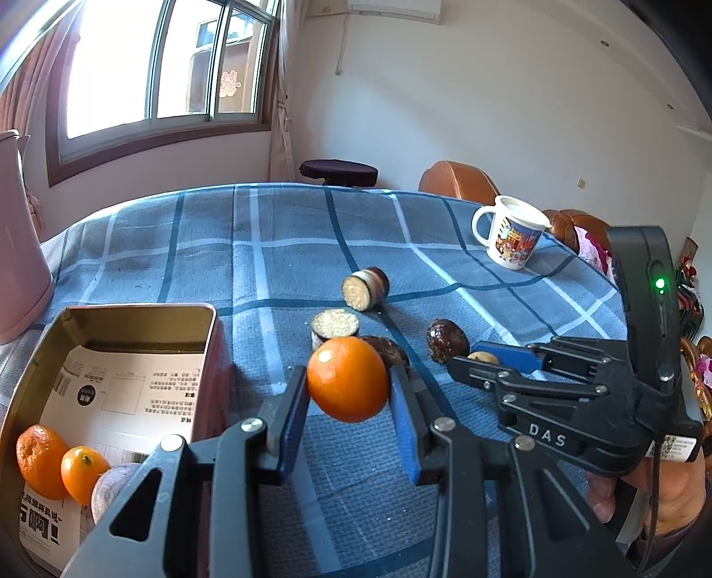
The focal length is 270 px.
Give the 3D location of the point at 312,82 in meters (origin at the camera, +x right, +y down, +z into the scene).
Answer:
(-0.319, -1.976, 1.812)

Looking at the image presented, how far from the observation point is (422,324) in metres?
0.243

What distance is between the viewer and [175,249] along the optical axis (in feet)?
0.860

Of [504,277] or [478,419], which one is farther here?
[504,277]

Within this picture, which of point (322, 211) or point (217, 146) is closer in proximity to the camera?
point (322, 211)

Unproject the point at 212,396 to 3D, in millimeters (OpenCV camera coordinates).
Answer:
(-69, 47, 121)

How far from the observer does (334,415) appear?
0.347 feet

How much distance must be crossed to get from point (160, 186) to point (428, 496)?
4.921 ft

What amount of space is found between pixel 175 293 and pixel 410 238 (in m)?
0.309

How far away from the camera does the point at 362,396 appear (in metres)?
0.101

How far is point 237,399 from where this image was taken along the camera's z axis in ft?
0.511

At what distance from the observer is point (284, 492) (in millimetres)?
114

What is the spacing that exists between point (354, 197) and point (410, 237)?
9.9 centimetres

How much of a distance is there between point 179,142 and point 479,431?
5.251ft

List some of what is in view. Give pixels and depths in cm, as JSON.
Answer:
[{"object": "orange", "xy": [347, 378], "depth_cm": 10.2}, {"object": "tin", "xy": [134, 320], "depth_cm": 14.9}]

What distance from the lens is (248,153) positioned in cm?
171.2

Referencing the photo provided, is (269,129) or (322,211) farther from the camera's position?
(269,129)

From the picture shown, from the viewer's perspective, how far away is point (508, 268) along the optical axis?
1.264 ft
